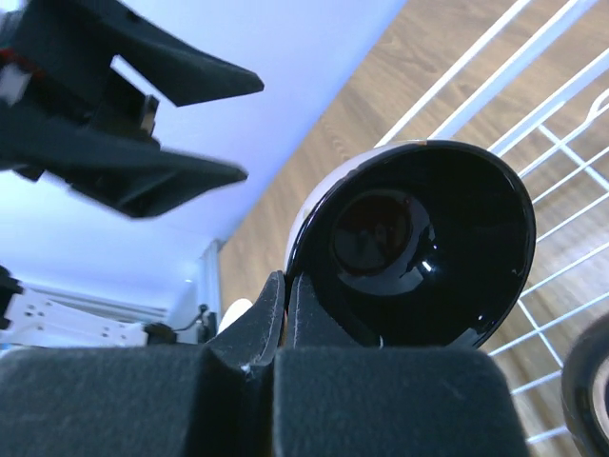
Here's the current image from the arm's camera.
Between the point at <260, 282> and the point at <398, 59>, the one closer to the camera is the point at <398, 59>.
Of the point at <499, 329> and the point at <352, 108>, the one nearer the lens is the point at <499, 329>.
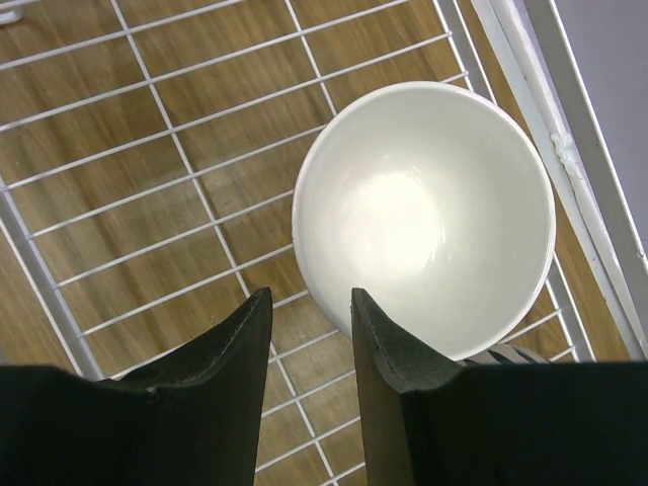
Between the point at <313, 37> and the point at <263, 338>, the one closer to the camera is the point at <263, 338>.
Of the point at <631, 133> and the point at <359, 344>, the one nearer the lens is the point at <359, 344>.
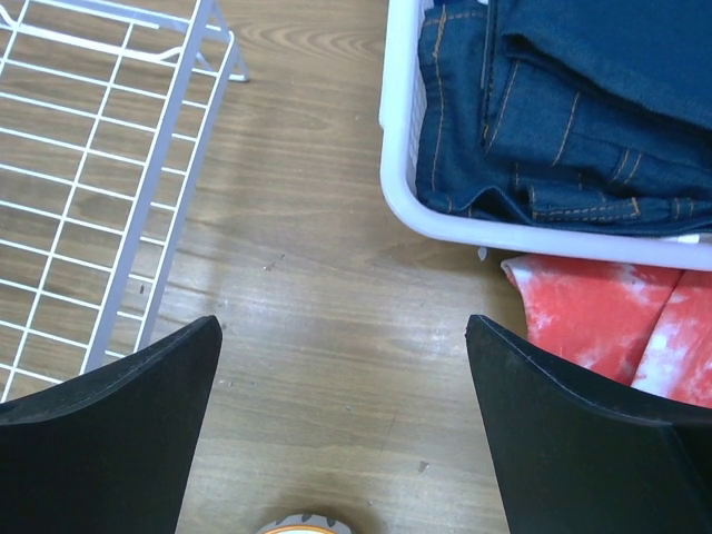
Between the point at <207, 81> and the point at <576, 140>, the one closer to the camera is the point at <576, 140>.
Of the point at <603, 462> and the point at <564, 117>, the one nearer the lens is the point at <603, 462>.
